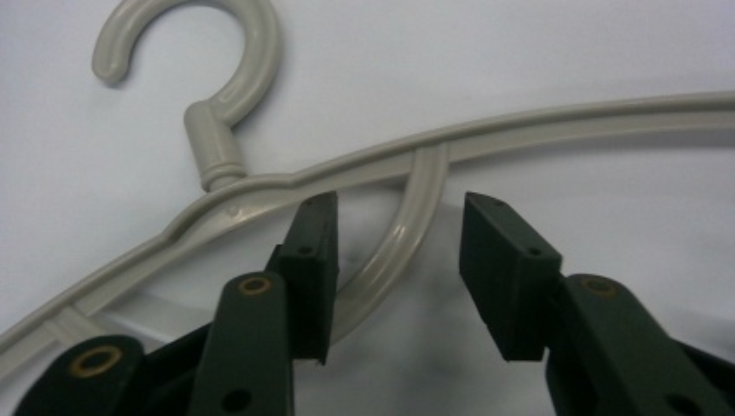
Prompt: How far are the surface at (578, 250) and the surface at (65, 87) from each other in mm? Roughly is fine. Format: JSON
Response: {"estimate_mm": 178}

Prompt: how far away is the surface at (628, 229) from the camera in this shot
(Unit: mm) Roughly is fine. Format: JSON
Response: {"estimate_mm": 110}

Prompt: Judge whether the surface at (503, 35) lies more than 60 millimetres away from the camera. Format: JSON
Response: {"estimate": true}

